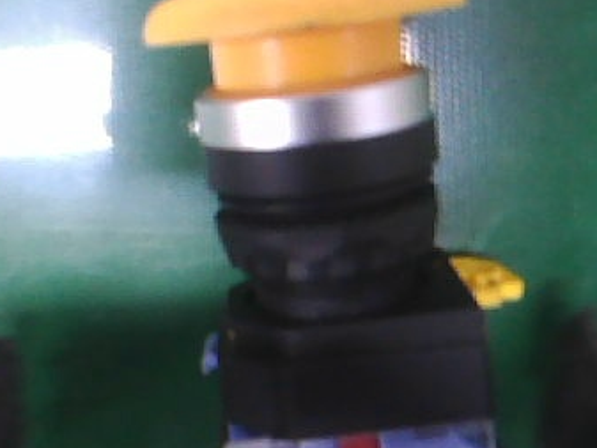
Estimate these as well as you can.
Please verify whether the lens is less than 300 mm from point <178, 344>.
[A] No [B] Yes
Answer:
[B] Yes
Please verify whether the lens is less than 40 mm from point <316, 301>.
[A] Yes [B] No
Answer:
[B] No
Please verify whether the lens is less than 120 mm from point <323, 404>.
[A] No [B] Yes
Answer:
[B] Yes
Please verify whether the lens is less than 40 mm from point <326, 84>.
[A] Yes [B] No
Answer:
[B] No
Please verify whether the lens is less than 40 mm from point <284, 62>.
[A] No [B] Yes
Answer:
[A] No
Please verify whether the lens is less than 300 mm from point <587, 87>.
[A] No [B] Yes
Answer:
[B] Yes
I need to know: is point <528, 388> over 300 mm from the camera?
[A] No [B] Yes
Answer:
[A] No
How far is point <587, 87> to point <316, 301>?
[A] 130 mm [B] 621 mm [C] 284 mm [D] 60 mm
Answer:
[D] 60 mm
